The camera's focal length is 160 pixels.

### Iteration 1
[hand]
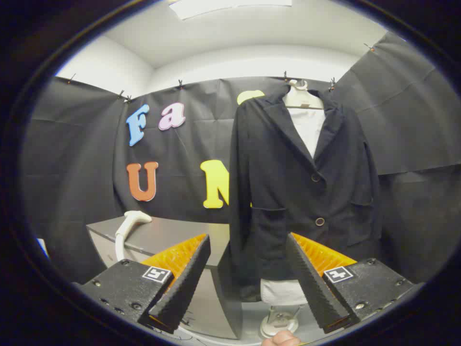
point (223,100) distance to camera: 95.8 centimeters.

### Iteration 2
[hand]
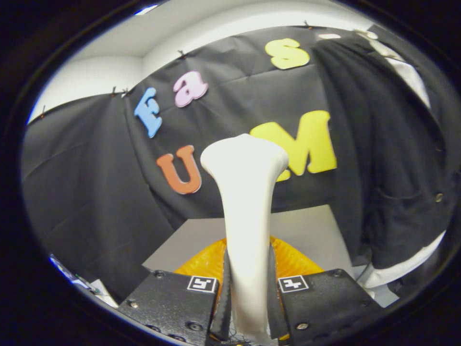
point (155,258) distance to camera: 36.4 centimeters.
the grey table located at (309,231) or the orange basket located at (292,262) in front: The orange basket.
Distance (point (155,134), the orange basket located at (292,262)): 93.0 centimeters.

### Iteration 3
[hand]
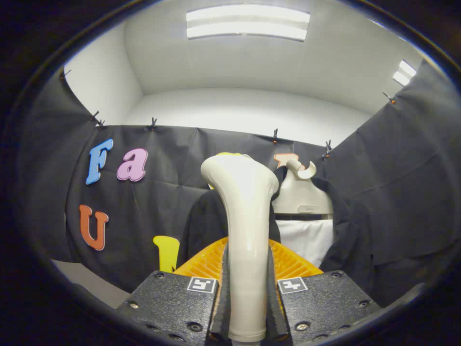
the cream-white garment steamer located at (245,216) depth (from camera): 11.7 centimeters.
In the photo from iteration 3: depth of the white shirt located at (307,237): 21.1 centimeters.

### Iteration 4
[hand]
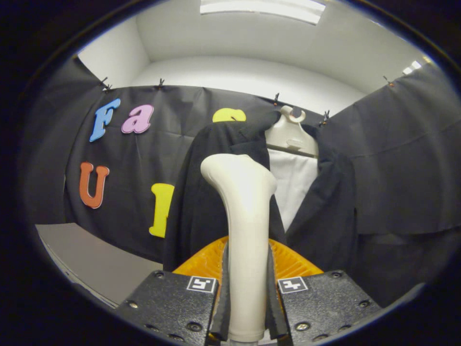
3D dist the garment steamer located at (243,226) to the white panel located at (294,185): 20.2 centimeters.
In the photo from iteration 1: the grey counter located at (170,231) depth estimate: 49.0 centimeters.
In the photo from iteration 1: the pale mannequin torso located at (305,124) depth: 39.1 centimeters.
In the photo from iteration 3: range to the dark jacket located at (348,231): 19.3 centimeters.
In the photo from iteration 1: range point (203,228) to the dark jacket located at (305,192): 38.9 centimeters.
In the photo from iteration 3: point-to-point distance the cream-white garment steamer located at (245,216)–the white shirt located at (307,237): 17.1 centimeters.
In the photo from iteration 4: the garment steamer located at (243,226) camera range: 11.1 centimeters.
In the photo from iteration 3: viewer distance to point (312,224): 22.5 centimeters.
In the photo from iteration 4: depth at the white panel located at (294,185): 27.7 centimeters.
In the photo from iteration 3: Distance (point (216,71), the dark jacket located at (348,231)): 188.2 centimeters.
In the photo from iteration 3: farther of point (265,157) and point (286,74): Point (286,74).
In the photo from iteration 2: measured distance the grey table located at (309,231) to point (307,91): 63.3 centimeters.
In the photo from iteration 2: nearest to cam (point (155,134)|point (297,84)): Point (297,84).
